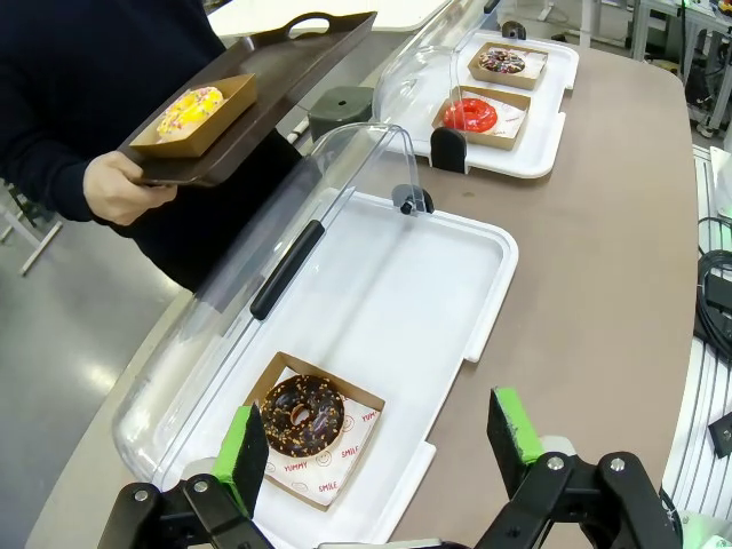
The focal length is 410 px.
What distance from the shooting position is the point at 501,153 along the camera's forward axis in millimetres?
594

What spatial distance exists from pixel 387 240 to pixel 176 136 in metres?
0.300

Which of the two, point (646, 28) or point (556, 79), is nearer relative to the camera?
point (556, 79)

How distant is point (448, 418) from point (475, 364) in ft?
0.223

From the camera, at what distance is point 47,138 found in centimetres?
41.9

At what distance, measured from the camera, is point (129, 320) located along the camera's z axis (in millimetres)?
1800

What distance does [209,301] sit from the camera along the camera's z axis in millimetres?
347

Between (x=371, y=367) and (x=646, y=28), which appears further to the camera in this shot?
(x=646, y=28)

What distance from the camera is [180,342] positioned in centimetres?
33.2

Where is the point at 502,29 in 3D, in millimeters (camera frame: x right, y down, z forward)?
(311, -564, 775)

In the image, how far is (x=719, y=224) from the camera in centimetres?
61.3

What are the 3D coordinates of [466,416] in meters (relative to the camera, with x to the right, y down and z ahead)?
(0.108, 0.145, 0.414)

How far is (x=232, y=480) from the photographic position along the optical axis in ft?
0.318

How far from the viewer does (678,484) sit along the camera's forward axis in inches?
16.33

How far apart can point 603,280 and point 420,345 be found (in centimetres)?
24.9

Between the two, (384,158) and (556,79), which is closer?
(384,158)

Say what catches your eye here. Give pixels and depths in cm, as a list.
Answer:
- chocolate donut (302, 414): 41.9 cm

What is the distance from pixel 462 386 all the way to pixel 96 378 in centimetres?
187.4
